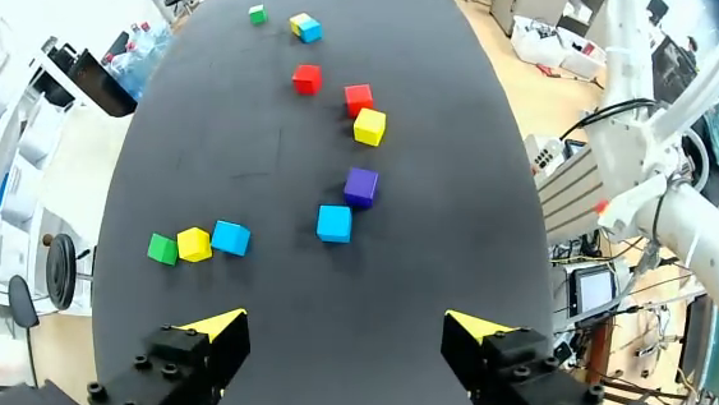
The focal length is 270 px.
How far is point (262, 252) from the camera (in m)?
0.292
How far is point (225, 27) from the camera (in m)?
0.452
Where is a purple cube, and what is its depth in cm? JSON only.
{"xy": [362, 182], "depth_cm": 27.4}
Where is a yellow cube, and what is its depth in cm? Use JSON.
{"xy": [370, 122], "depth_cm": 29.5}
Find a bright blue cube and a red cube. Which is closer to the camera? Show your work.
Bright blue cube: pixel (333, 217), depth ≈ 26.5 cm
Red cube: pixel (308, 76), depth ≈ 32.8 cm
Depths: 26.5 < 32.8
Closer to the camera: bright blue cube
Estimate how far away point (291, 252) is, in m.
0.289
